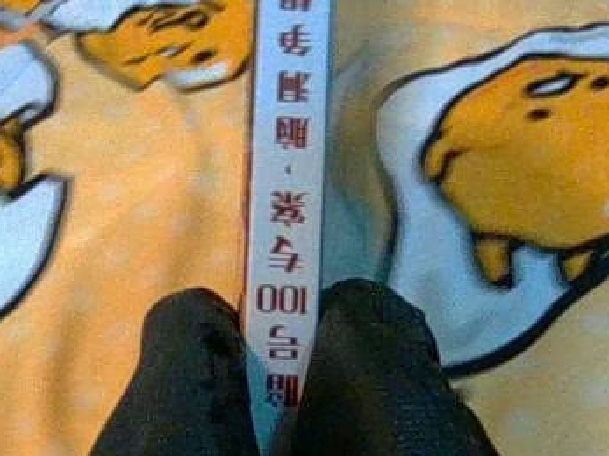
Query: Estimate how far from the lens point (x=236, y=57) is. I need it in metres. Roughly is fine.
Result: 0.41 metres.
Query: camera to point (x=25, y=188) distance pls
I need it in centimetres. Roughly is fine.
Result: 33 centimetres.
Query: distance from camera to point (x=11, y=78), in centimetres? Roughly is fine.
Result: 40 centimetres.
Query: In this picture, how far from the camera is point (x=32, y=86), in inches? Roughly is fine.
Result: 15 inches.
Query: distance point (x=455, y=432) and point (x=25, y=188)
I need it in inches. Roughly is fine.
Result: 12 inches.
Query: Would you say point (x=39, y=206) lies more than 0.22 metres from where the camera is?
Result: Yes.
